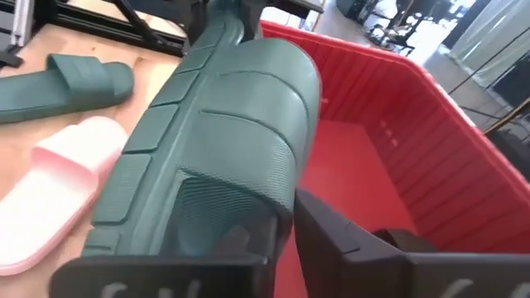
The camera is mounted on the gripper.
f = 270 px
I need to point straight at the pink slide. How much left/right, how much up/down? (in cm) A rough figure will do.
Left 28cm, down 12cm

Along the direction of approach, how far does the pink slide lie ahead of the tips? (in cm) A rough figure will do.
20cm

